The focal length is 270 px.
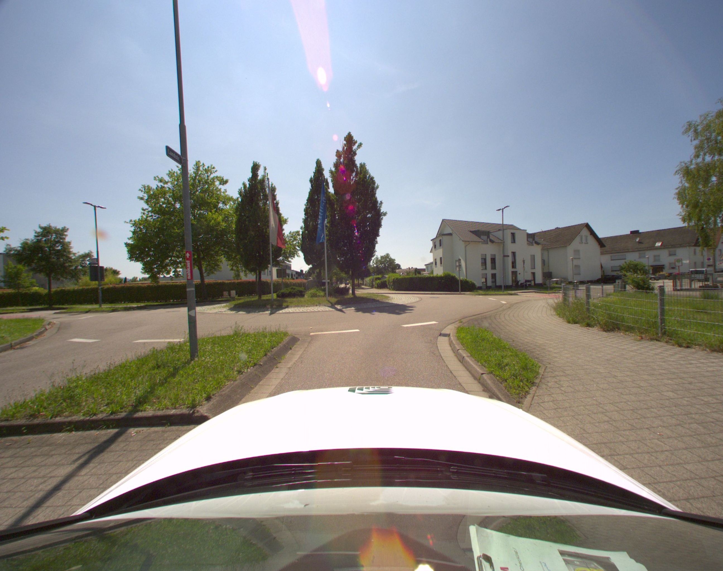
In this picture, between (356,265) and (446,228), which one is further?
(446,228)

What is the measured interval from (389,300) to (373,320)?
8.06 meters

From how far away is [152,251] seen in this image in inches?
987

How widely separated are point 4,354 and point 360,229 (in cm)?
1614

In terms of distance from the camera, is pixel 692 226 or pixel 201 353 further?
pixel 692 226

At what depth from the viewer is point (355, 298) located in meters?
18.2

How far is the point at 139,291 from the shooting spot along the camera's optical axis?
114ft

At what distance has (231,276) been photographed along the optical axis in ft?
163

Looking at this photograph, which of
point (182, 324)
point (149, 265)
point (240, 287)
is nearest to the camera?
point (182, 324)

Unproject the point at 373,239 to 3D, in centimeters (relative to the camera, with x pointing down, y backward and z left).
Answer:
(-308, -1881, -51)

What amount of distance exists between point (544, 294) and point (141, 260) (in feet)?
127

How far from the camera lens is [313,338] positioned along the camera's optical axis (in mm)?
7527

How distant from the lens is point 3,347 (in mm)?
7849

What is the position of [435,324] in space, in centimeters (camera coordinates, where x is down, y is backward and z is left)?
(141, -946, -241)

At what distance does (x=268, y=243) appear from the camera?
62.2 feet

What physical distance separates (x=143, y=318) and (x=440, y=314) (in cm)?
1468

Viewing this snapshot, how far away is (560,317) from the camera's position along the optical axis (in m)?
9.15

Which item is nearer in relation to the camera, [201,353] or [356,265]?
[201,353]

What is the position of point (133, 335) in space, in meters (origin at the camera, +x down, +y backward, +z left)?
(1.75, -9.29, 7.99)

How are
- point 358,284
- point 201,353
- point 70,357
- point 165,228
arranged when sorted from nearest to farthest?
1. point 201,353
2. point 70,357
3. point 165,228
4. point 358,284

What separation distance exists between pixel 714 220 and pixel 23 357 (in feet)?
104

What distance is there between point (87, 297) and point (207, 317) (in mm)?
35305

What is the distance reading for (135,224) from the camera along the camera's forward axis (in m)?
25.5
